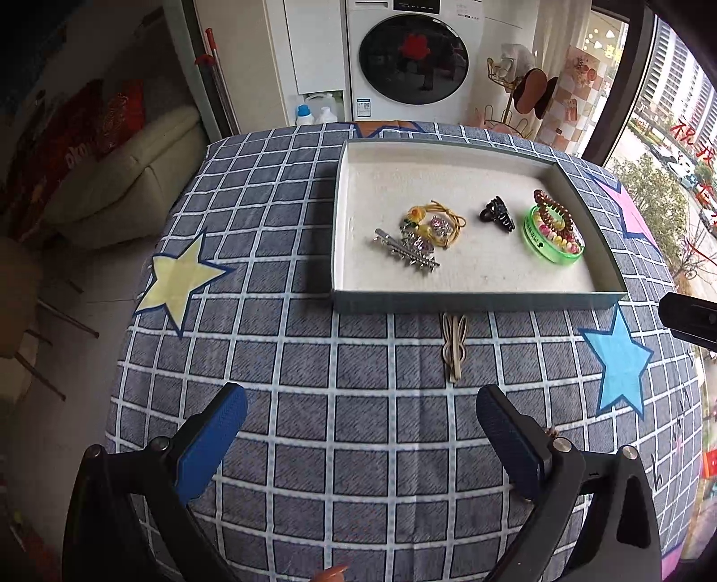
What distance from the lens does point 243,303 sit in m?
0.230

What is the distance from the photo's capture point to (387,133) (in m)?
0.344

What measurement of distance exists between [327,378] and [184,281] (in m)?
0.183

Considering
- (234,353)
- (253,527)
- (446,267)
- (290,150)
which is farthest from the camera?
(290,150)

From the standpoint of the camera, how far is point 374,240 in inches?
9.87

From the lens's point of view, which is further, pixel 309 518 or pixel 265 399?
pixel 265 399

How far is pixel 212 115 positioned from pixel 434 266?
1207 millimetres

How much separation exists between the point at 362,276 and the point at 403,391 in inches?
3.99

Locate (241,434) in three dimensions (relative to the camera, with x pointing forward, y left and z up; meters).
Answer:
(0.179, 0.091, -0.097)

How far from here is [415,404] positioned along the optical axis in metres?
0.187

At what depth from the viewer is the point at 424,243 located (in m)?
0.240

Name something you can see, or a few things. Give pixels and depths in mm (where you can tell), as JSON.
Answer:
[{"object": "yellow hair tie", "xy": [442, 220]}, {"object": "tray", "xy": [475, 301], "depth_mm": 197}, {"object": "silver hair clip", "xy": [406, 249], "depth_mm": 235}, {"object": "beige elastic", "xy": [455, 347], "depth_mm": 201}, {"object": "washing machine", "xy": [412, 58]}, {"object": "table", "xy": [314, 358], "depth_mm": 205}]

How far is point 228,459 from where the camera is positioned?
0.169 metres

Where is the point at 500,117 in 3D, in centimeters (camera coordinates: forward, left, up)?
(108.6, -74.4, 100.6)

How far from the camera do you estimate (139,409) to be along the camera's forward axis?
184 mm

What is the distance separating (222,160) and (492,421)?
0.451 m

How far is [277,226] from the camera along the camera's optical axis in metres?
0.269

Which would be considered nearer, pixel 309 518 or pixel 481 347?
pixel 309 518
